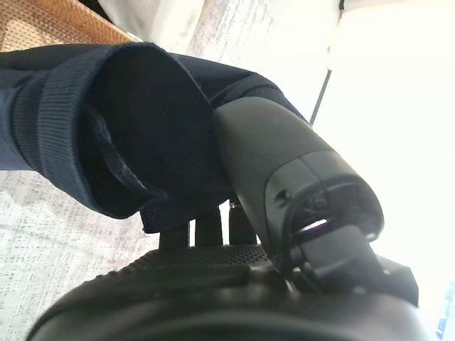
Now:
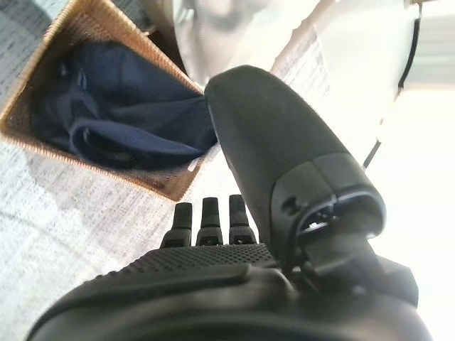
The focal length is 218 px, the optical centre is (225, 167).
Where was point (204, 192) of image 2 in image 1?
hidden
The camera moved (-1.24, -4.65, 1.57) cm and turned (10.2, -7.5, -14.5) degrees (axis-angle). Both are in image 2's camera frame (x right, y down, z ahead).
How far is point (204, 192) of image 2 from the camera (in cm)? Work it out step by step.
In image 1: hidden, so can't triangulate
Depth ≈ 111.9 cm
